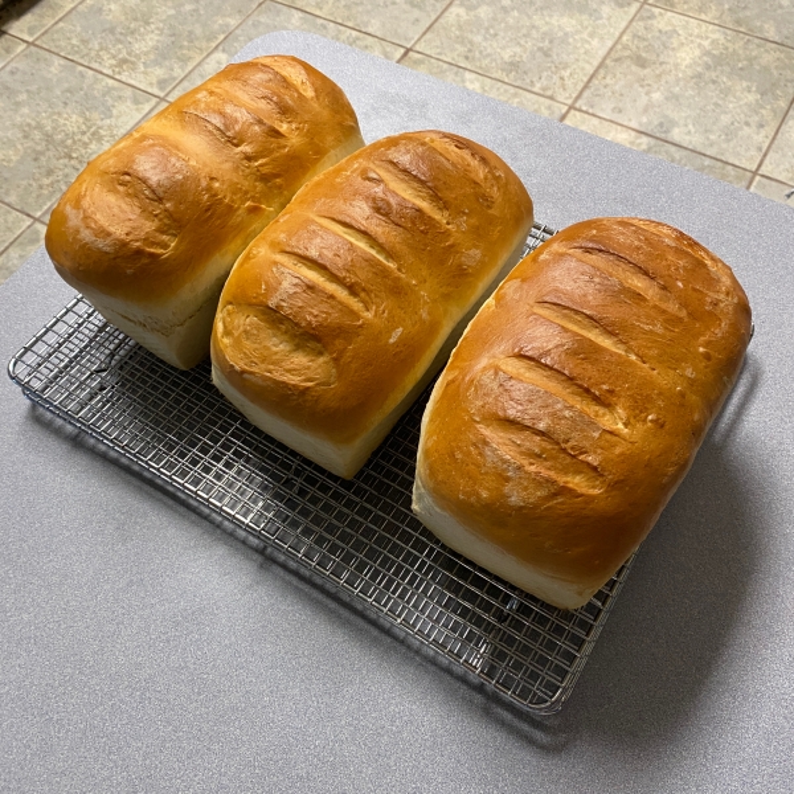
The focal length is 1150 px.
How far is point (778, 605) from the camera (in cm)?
61.8
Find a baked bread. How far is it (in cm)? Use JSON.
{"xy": [580, 404], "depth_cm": 55.5}
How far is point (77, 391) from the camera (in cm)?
69.4
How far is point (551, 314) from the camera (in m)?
0.58
